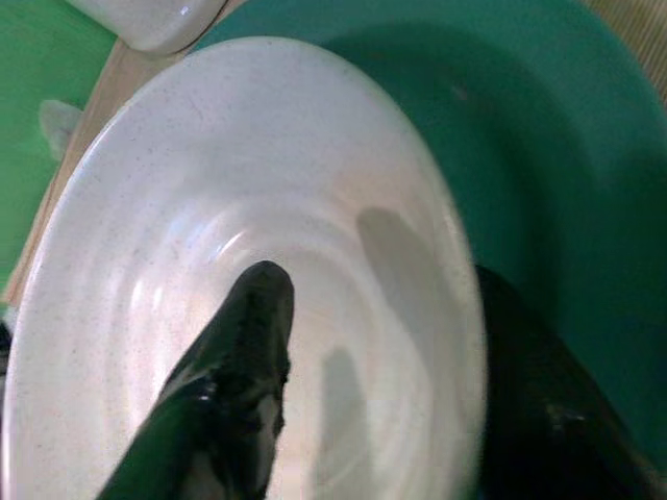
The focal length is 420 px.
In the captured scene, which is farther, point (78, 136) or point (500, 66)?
point (78, 136)

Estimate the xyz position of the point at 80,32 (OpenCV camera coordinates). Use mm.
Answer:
(-171, -144, 286)

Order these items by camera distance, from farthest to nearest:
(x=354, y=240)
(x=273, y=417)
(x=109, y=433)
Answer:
(x=109, y=433), (x=354, y=240), (x=273, y=417)

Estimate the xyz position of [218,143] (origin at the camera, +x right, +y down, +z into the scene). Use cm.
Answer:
(-3.7, -3.3, 13.8)

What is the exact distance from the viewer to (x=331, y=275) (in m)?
0.131

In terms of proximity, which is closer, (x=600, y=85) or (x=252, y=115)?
(x=600, y=85)

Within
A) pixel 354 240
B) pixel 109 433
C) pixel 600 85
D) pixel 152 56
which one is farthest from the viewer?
pixel 152 56

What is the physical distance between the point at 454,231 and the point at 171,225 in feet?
0.408

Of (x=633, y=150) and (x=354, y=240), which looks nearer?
(x=633, y=150)

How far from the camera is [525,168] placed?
10.1 cm

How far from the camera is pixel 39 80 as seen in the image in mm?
286

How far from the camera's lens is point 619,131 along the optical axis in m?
0.088

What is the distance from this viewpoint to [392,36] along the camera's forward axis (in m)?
0.130

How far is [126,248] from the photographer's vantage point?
0.527ft

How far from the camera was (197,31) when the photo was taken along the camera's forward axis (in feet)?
0.782

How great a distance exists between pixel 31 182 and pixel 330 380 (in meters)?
0.302

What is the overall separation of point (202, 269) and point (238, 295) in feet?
0.275

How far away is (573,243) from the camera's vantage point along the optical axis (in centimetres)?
8.9

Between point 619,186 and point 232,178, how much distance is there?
11.1 centimetres

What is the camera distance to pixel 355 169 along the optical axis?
108 mm

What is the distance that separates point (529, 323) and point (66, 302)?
0.159 meters

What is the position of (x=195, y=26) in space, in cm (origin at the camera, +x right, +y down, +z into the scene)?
(-7.7, -12.3, 23.6)

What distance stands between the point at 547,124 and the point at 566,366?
6.0cm
